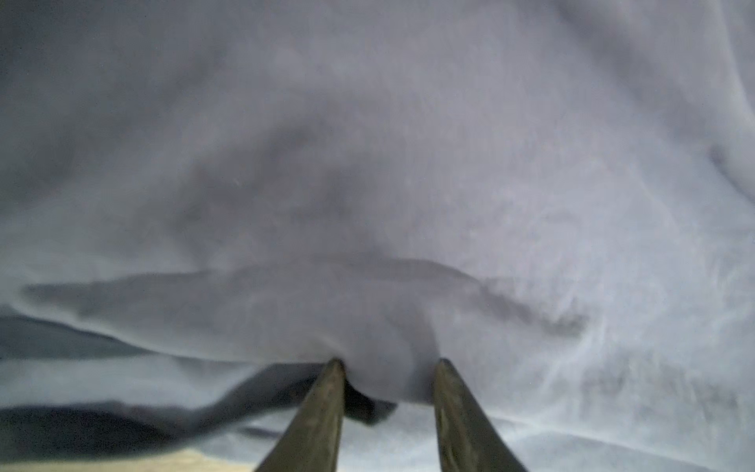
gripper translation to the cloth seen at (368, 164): left 0.4 cm, up 6.5 cm, forward 3.3 cm
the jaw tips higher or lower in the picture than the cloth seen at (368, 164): lower
